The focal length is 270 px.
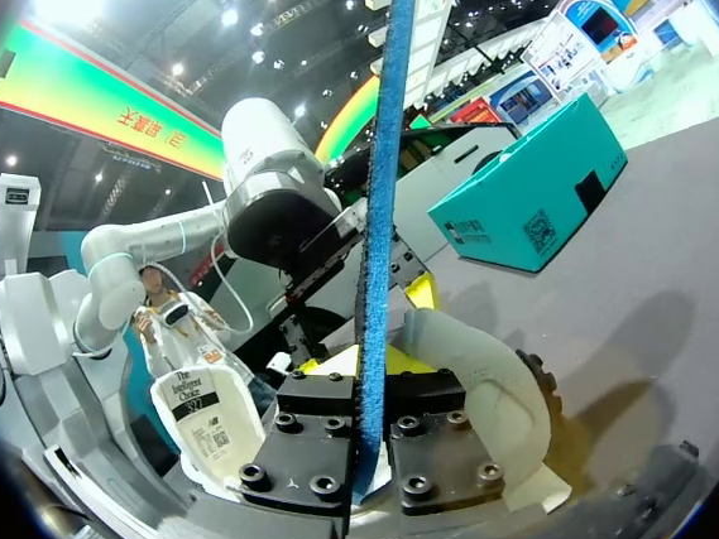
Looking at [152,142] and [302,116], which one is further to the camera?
[302,116]

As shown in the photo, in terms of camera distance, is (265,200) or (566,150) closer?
(265,200)

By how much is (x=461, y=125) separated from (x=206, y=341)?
290.5 cm

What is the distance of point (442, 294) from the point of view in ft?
1.632

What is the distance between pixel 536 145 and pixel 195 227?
0.718 metres

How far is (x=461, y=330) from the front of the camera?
108mm

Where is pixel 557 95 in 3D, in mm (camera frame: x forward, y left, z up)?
(4300, -5038, 4354)

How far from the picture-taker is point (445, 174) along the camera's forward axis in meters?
2.440

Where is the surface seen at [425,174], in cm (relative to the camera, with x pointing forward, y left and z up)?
(245.4, -64.1, 92.5)

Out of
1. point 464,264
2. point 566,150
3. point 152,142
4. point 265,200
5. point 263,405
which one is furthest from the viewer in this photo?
point 152,142

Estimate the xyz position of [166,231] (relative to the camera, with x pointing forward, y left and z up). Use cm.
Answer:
(51.0, 45.9, 8.0)

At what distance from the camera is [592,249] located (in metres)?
0.216

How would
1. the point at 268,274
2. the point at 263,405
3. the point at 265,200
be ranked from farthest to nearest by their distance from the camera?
the point at 268,274 → the point at 263,405 → the point at 265,200

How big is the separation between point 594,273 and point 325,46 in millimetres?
7156

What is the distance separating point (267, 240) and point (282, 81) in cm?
689.8

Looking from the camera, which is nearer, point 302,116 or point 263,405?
point 263,405

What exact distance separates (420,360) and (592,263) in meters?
0.237

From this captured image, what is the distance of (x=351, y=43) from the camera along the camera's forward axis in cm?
506.5

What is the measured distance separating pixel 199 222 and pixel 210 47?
5824 millimetres

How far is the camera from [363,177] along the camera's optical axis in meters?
2.788

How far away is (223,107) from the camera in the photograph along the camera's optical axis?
475.5 cm

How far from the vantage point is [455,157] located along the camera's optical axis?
2.410 m

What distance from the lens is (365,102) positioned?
6.195 metres
